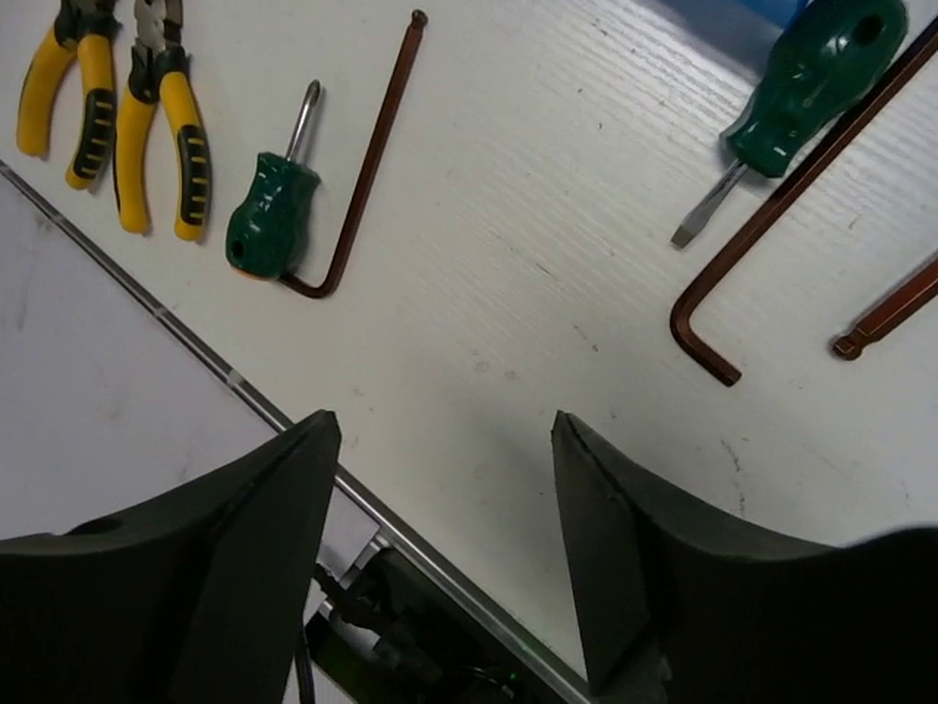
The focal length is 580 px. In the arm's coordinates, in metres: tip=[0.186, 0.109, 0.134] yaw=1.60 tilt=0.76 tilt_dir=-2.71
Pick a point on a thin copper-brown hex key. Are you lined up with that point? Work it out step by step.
Thin copper-brown hex key: at (711, 279)
Going straight down, the gripper lands at: (551, 346)
Gap right in the image ≈ 0.065 m
Gap up in the image ≈ 0.033 m
Image right, in the arm's axes = (cos(yaw), sin(yaw)) = (cos(1.60), sin(1.60)) = (-0.029, 1.000)
Image up, in the arm's axes = (-sin(yaw), cos(yaw)) = (-1.000, -0.029)
Move = gap right * image right + gap up * image up = 0.065 * (-0.029, 1.000) + 0.033 * (-1.000, -0.029) = (-0.035, 0.064) m
New position = tip + move = (0.186, 0.109) + (-0.035, 0.064) = (0.151, 0.173) m
Length of the move = sqrt((-0.035)^2 + 0.064^2) = 0.073 m
Lined up (within 0.02 m)? 0.073 >= 0.02, so no
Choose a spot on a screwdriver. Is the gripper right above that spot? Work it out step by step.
Screwdriver: at (266, 242)
Going straight down, the gripper lands at: (551, 346)
Gap right in the image ≈ -0.133 m
Gap up in the image ≈ 0.046 m
Image right, in the arm's axes = (cos(yaw), sin(yaw)) = (cos(1.60), sin(1.60)) = (-0.029, 1.000)
Image up, in the arm's axes = (-sin(yaw), cos(yaw)) = (-1.000, -0.029)
Move = gap right * image right + gap up * image up = -0.133 * (-0.029, 1.000) + 0.046 * (-1.000, -0.029) = (-0.042, -0.134) m
New position = tip + move = (0.186, 0.109) + (-0.042, -0.134) = (0.144, -0.025) m
Length of the move = sqrt((-0.042)^2 + (-0.134)^2) = 0.140 m
Lined up (within 0.02 m)? 0.140 >= 0.02, so no
